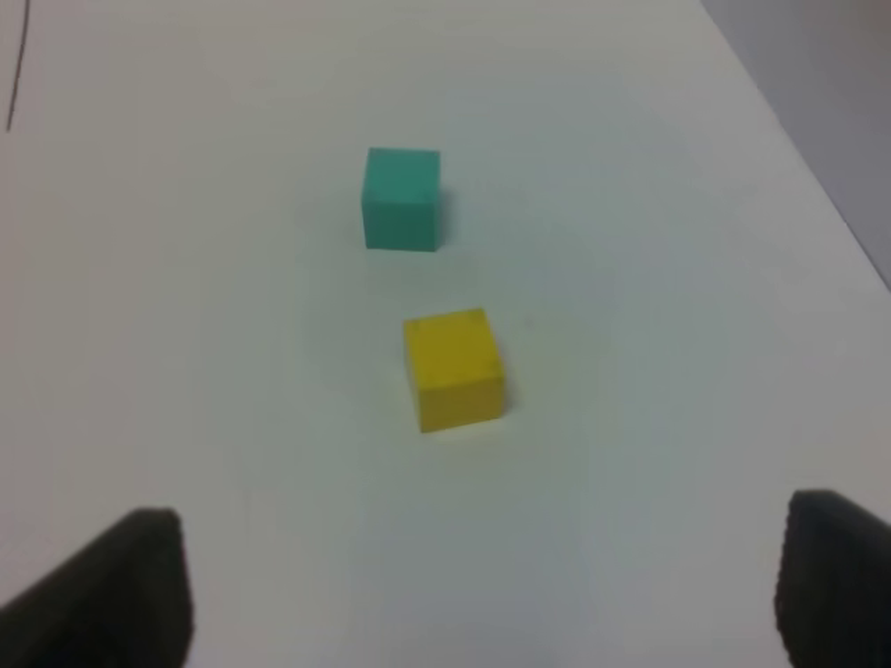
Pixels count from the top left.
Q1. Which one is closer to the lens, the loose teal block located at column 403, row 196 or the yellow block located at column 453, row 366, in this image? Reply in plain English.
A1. It looks like the yellow block is nearer.

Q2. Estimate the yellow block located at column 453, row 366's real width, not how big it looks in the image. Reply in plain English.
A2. About 1.7 inches across.

